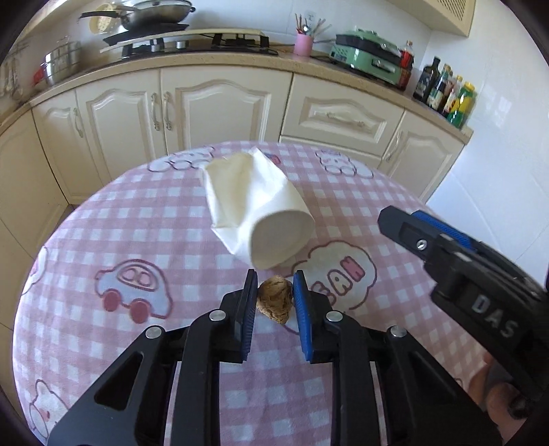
Euclidean the pink utensil cup near (304, 45)–the brown walnut shell near (274, 298) = 1.03m
camera depth of the pink utensil cup near (304, 45) = 0.69m
range offset point (117, 184) behind the pink checked tablecloth near (103, 223) = 0.03m
camera range to the green cooker near (370, 54) = 0.51m
camera depth of the brown walnut shell near (274, 298) = 0.11m
closer: point (369, 66) or point (327, 174) = Point (327, 174)
